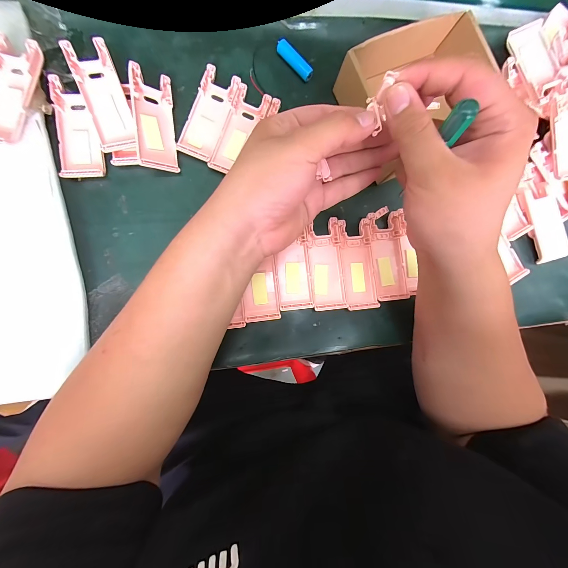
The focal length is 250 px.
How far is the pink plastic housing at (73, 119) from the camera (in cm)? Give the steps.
Edges: (56, 75), (69, 178)
Physical size ≈ 10.6 cm
Apparent size = √((69 - 56)² + (178 - 75)²) = 104 px
Depth = focal length × physical size / apparent size = 250 × 10.6 / 104 = 25.5 cm
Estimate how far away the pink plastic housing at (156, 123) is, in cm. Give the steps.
Edges: (137, 63), (149, 167)
Physical size ≈ 11.0 cm
Apparent size = √((149 - 137)² + (167 - 63)²) = 105 px
Depth = focal length × physical size / apparent size = 250 × 11.0 / 105 = 26.2 cm
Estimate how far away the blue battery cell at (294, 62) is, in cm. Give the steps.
Edges: (277, 42), (310, 77)
Physical size ≈ 5.7 cm
Apparent size = √((310 - 277)² + (77 - 42)²) = 48 px
Depth = focal length × physical size / apparent size = 250 × 5.7 / 48 = 29.7 cm
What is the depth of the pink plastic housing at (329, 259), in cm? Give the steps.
Edges: (334, 218), (345, 308)
Physical size ≈ 10.5 cm
Apparent size = √((345 - 334)² + (308 - 218)²) = 91 px
Depth = focal length × physical size / apparent size = 250 × 10.5 / 91 = 28.8 cm
